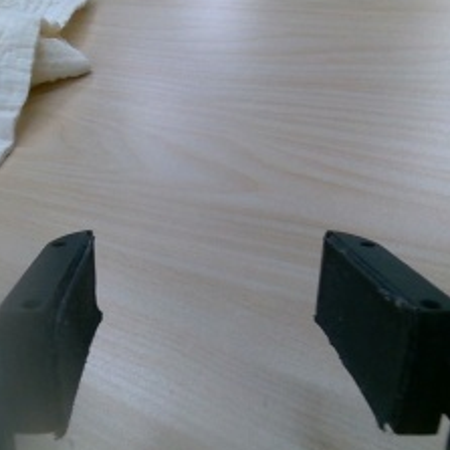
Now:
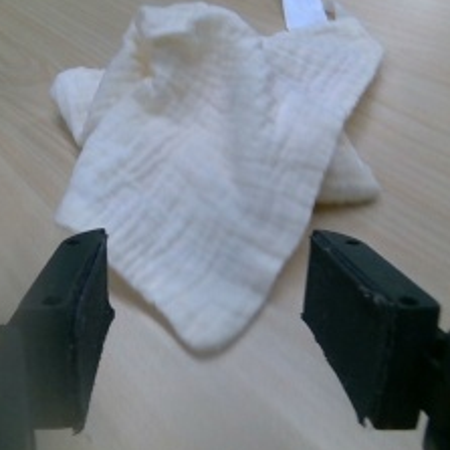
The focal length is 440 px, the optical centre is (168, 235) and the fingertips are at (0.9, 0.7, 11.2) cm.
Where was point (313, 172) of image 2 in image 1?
[26, 49]
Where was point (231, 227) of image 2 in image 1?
out of view
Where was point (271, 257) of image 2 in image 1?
[9, 110]
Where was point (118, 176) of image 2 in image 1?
out of view
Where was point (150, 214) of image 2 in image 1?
out of view
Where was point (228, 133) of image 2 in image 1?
out of view
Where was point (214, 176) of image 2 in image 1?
out of view
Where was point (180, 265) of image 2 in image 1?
out of view
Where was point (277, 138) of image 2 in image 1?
out of view
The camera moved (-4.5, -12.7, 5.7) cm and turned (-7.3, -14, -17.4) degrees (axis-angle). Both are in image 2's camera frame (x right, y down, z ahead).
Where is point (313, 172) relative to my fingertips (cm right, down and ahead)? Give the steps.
Match in image 1: (26, 49)
Lens distortion: small
With the camera's turn undone = (26, 49) rotated by (7.3, 14, 17.4) degrees = (203, -33)
Parallax in y = -33 - 172 = -205 px
Pixels from centre = -33 - 235 = -268 px
Depth = (focal length * move down - pixels from centre * move ahead) / parallax = (440 * (-12.7) - (-268) * 5.7) / (-205) = (-5588 - (-1527.6)) / (-205) = -4060.4 / (-205) = 19.8 cm
Right of the camera = (x - centre x) * depth / focal length = (313 - 168) * 19.8 / 440 = 6.5 cm
Down from the camera = (y - centre y) * depth / focal length = (172 - 235) * 19.8 / 440 = -2.8 cm
From the fingertips = (right, down, depth) - fingertips = (6.5, -2.8, 19.8) - (0.9, 0.7, 11.2) = (5.6, -3.5, 8.6) cm
Would closing now pinch that exact spot? no
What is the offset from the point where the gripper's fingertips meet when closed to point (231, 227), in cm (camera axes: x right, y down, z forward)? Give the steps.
Match in image 1: out of view, so can't triangulate
Depth ~ 20.4 cm
Right of the camera = (x - centre x) * depth / focal length = (231 - 168) * 20.4 / 440 = 2.9 cm
Down from the camera = (y - centre y) * depth / focal length = (227 - 235) * 20.4 / 440 = -0.4 cm
From the fingertips = (right, down, depth) - fingertips = (2.9, -0.4, 20.4) - (0.9, 0.7, 11.2) = (2.0, -1.1, 9.2) cm
Would closing now pinch that exact spot? no
